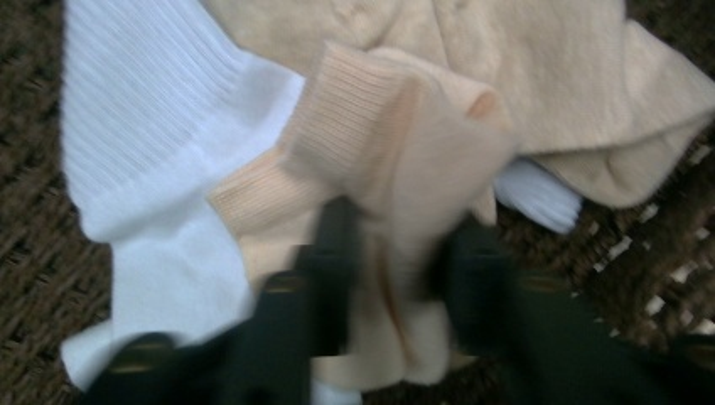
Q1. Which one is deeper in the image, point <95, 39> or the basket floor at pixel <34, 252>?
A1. the basket floor at pixel <34, 252>

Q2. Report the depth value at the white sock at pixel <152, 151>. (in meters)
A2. about 0.110 m

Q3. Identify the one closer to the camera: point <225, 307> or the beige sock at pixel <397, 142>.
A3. the beige sock at pixel <397, 142>

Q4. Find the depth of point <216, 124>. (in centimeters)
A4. about 11.3 cm

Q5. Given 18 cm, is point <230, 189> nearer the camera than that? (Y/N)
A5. Y

